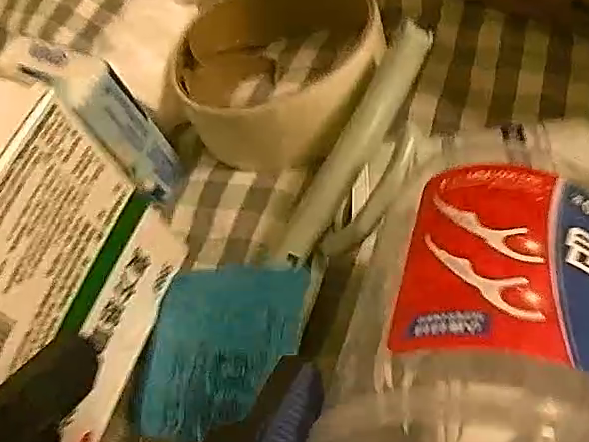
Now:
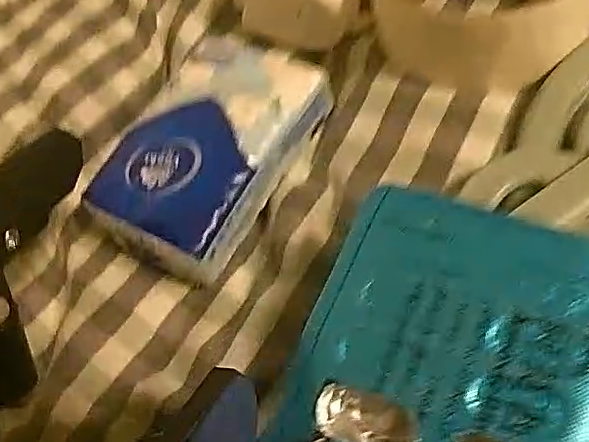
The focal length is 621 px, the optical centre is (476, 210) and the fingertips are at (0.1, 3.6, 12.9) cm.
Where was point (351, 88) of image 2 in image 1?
[176, 181]
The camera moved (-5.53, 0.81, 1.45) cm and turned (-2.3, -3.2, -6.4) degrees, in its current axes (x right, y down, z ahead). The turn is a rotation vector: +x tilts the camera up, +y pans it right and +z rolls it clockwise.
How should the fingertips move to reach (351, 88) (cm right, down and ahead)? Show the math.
In image 1: (176, 181)
Lens distortion: too large to triangulate
Estimated depth ≈ 20.0 cm
Right of the camera ≈ -4.2 cm
Down from the camera ≈ -4.0 cm
Offset = (right, down, depth) - fingertips = (-4.2, -4.0, 20.0) - (0.1, 3.6, 12.9) = (-4.3, -7.6, 7.1) cm
Between the fingers? no
